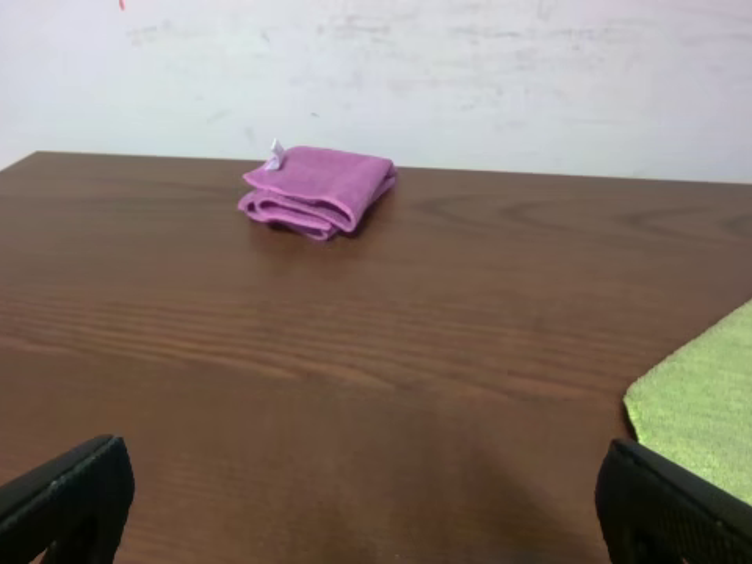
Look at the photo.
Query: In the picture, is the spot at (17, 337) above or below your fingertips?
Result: above
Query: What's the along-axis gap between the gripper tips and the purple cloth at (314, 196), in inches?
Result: 14.5
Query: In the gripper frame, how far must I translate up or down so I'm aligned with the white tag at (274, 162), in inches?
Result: 1.6 down
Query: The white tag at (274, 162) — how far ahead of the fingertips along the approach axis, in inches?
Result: 17.0
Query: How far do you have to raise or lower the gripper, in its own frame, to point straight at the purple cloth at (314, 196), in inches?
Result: 2.3 down
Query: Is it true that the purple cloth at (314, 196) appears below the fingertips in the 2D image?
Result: no
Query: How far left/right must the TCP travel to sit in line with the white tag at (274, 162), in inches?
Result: 3.4 to the left
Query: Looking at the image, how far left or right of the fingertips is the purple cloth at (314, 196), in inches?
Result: 1.7 to the left
